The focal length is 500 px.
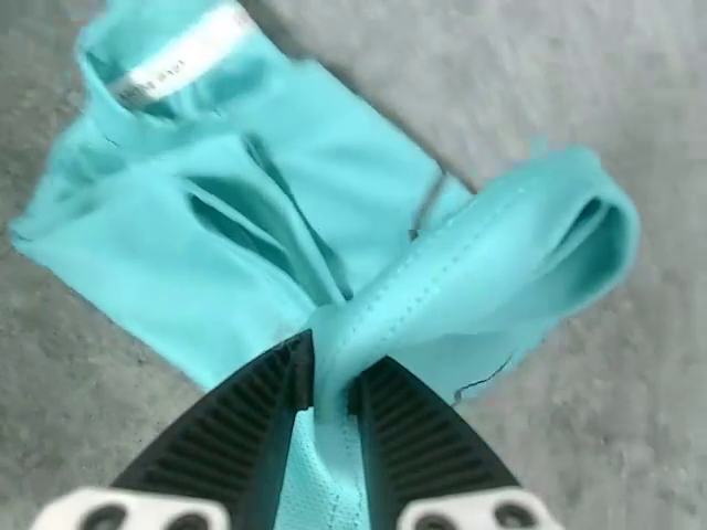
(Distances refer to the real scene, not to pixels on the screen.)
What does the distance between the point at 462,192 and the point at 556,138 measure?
44 millimetres

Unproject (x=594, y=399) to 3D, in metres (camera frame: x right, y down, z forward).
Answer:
(0.108, 0.062, 0.234)

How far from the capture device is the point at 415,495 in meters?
0.08

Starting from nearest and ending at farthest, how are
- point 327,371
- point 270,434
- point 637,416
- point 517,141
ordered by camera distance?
1. point 270,434
2. point 327,371
3. point 517,141
4. point 637,416

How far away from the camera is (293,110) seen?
0.609 ft

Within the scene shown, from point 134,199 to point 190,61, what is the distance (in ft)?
0.17

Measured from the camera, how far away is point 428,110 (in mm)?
197

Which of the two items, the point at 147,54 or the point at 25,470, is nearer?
the point at 147,54

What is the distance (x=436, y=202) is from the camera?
0.20 metres

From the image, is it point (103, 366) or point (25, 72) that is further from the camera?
point (103, 366)

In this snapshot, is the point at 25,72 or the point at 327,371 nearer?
the point at 327,371

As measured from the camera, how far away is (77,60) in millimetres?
184

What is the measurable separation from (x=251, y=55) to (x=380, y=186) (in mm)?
66

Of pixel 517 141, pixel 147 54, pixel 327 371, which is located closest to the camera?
pixel 327 371

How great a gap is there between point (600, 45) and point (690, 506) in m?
0.23

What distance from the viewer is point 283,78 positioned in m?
0.18

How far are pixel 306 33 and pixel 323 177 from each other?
2.08 inches

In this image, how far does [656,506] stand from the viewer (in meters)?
0.25

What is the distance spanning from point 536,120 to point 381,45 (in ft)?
0.22

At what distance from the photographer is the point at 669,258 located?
0.719 ft

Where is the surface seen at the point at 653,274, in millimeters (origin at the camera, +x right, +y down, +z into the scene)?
(128, 4, 220)

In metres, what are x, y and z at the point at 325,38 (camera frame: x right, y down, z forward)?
(-0.015, -0.085, 0.187)

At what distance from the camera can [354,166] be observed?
19.4 cm
